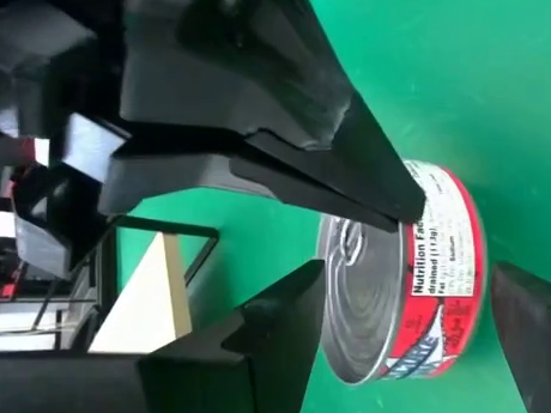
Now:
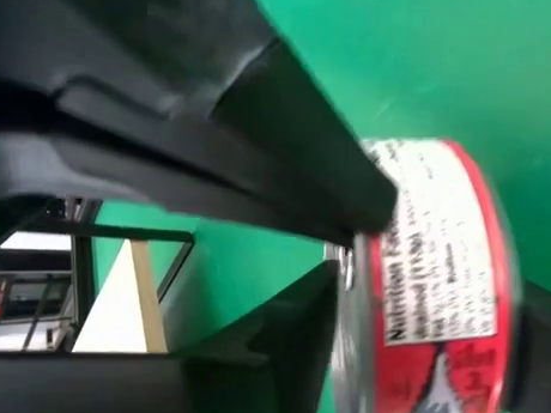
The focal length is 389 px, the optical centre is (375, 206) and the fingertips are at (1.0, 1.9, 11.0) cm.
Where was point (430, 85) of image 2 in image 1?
[450, 114]
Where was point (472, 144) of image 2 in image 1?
[481, 164]
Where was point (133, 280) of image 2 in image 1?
[164, 266]
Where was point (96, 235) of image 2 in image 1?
[124, 226]
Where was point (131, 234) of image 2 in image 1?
[161, 226]
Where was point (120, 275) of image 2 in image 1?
[152, 261]
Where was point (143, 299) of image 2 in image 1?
[172, 283]
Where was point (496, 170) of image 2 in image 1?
[499, 187]
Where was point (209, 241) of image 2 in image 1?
[232, 237]
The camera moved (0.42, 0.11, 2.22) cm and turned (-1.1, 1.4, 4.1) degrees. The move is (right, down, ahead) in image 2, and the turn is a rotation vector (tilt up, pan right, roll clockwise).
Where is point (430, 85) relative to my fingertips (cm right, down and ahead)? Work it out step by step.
Match in image 1: (450, 114)
Lens distortion: small
Without the rotation = (450, 114) rotated by (1.1, -1.4, -4.1) degrees = (434, 102)
Shift in y = 102 − 85 = 17 px
Pixels from centre = 102 − 206 = -104 px
Depth = (focal length × move down − pixels from centre × move ahead) / shift = (389 × 0.11 − (-104) × 2.22) / 17 = (42.79 − (-230.88)) / 17 = 273.67 / 17 = 16.1 cm
Right of the camera = (x − centre x) × depth / focal length = (430 − 375) × 16.1 / 389 = 2.3 cm
Down from the camera = (y − centre y) × depth / focal length = (85 − 206) × 16.1 / 389 = -5.0 cm
Offset = (right, down, depth) − fingertips = (2.3, -5.0, 16.1) − (1.0, 1.9, 11.0) = (1.3, -6.9, 5.1) cm
If I closed now, would that point be between the fingertips? no
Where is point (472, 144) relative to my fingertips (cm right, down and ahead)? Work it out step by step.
Match in image 1: (481, 164)
Lens distortion: small
Without the rotation = (481, 164) rotated by (1.1, -1.4, -4.1) degrees = (468, 150)
Shift in y = 150 − 144 = 6 px, too small to triangulate
Estimated depth ≈ 14.5 cm
Right of the camera = (x − centre x) × depth / focal length = (472 − 375) × 14.5 / 389 = 3.6 cm
Down from the camera = (y − centre y) × depth / focal length = (144 − 206) × 14.5 / 389 = -2.3 cm
Offset = (right, down, depth) − fingertips = (3.6, -2.3, 14.5) − (1.0, 1.9, 11.0) = (2.6, -4.2, 3.5) cm
If I closed now, would that point be between the fingertips? no
